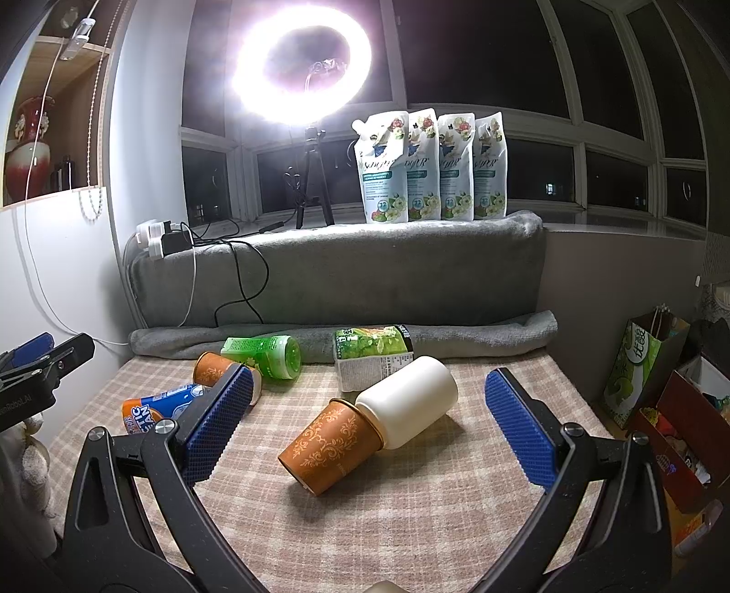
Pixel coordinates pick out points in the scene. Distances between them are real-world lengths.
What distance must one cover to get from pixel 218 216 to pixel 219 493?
3.583 ft

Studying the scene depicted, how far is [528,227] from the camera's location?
387 millimetres

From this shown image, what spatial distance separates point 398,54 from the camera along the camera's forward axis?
34.33 inches

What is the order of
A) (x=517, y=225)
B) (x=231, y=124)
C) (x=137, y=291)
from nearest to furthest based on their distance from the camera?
(x=517, y=225) < (x=137, y=291) < (x=231, y=124)

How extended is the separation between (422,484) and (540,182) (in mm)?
1315

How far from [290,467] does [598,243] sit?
1.875ft

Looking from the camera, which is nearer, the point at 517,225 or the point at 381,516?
the point at 381,516

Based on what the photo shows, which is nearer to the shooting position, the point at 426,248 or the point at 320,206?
the point at 426,248

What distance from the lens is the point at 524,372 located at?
0.345 metres

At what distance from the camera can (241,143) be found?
1.027 m

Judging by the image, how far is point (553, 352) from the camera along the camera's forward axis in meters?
0.455

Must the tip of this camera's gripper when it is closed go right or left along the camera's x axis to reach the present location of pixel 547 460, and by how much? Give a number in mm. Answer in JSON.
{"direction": "right", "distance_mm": 50}

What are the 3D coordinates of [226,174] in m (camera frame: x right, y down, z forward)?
(-0.608, -0.499, 1.039)

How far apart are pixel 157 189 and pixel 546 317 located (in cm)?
93.8

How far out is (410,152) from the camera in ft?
1.572

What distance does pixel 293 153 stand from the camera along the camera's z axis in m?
1.091

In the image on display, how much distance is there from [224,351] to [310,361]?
13.8 centimetres

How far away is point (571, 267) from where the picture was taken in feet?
1.308

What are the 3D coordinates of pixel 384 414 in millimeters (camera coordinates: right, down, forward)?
(16, 115, 240)

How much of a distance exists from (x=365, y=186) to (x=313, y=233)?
0.538 feet

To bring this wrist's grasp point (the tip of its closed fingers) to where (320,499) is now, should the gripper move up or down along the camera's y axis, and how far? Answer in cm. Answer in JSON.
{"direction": "down", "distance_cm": 15.8}

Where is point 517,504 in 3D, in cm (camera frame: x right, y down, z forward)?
(13.3, 19.1, 16.7)

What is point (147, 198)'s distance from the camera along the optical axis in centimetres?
54.2

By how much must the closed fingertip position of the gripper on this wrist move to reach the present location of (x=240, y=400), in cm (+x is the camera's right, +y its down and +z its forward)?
(-5.0, 0.7, -3.5)

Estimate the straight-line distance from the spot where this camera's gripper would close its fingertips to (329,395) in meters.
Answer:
0.258

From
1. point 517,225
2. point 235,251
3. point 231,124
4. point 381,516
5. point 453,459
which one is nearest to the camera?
point 381,516

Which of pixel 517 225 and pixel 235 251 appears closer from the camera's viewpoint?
pixel 517 225
